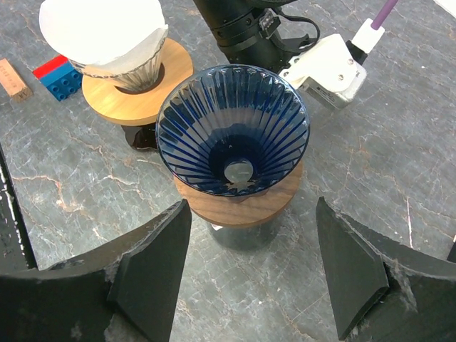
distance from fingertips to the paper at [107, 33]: 20.7 cm
